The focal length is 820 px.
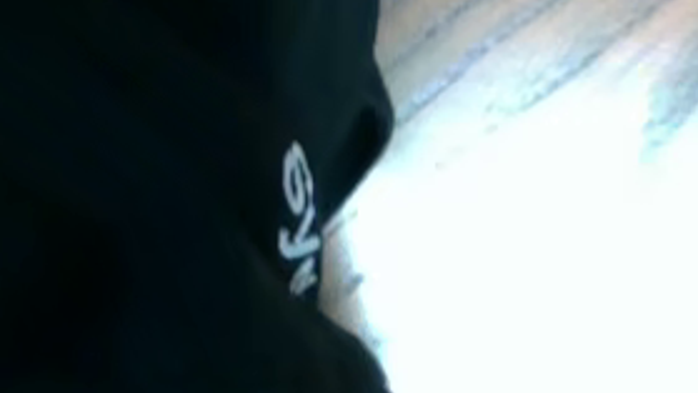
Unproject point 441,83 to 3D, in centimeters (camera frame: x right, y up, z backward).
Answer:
(1.6, 2.0, -14.8)

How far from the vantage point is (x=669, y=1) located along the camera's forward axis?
14.6 centimetres

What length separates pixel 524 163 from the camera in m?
0.153

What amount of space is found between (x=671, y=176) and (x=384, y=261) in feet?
0.178

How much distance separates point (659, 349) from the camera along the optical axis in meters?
0.168

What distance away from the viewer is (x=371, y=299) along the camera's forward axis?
6.28 inches

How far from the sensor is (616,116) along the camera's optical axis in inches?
5.99

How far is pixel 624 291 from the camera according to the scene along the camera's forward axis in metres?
0.163

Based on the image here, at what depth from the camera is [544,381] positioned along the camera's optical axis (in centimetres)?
16.8

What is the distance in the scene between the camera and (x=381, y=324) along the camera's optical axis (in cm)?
16.1

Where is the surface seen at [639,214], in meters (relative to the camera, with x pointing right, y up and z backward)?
(0.053, -0.003, -0.158)

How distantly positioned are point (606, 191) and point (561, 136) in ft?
0.046

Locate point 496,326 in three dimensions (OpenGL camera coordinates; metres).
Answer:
(0.028, -0.025, -0.163)

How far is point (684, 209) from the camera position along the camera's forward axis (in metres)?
0.159
